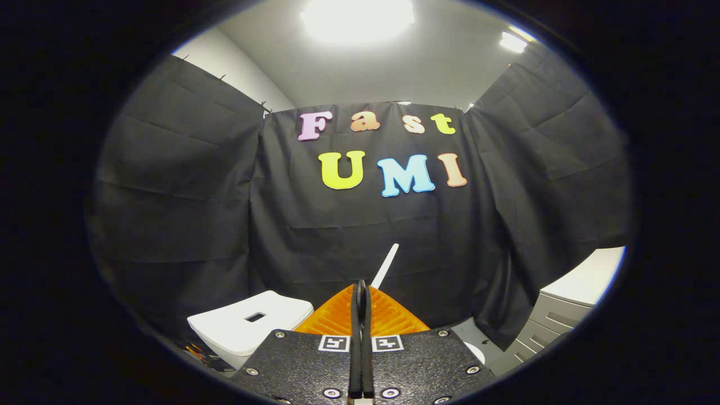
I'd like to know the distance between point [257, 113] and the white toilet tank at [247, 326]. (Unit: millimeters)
roughly 1630 mm
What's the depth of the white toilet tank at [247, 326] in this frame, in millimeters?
roughly 260 mm
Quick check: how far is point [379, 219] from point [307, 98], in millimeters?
roughly 2601 mm
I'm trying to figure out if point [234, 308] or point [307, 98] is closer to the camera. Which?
point [234, 308]
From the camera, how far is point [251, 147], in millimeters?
roughly 1061 mm
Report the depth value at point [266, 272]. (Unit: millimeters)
roughly 897 mm
